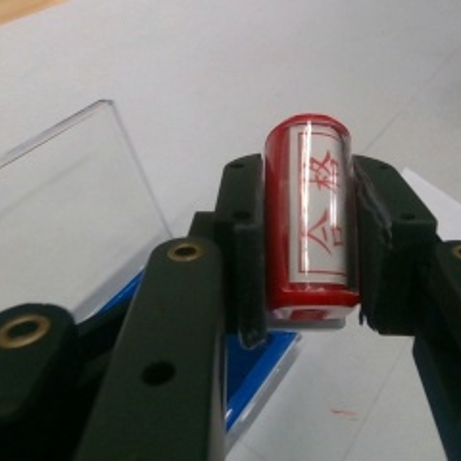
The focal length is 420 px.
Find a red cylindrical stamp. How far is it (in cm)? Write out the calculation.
Location: (308, 168)
Edges: (307, 114), (313, 319)
Size in pixels = √((313 − 307)² + (319 − 114)²) = 205 px
Actual size ≈ 5.2 cm
Distance from the camera = focal length × actual size ÷ size in pixels = 420 × 5.2 ÷ 205 = 10.7 cm
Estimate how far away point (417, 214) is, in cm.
8.5
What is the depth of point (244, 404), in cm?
18.5
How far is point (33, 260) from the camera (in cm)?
22.4
